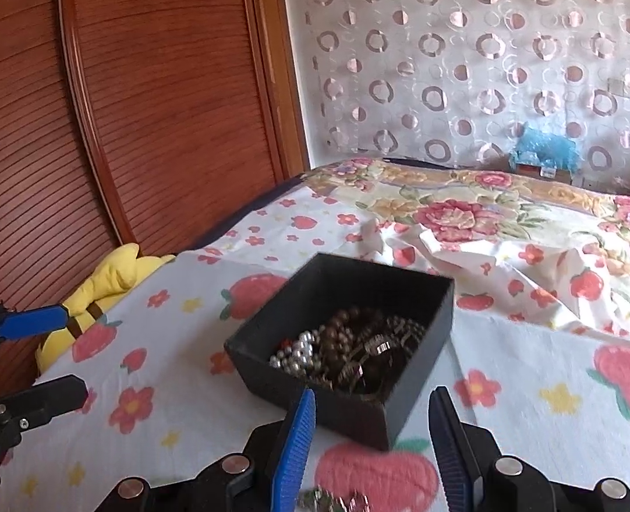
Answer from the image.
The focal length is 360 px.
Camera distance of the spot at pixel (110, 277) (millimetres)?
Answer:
633
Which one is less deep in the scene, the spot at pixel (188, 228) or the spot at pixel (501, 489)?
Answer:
spot at pixel (501, 489)
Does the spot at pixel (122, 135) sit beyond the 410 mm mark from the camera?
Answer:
Yes.
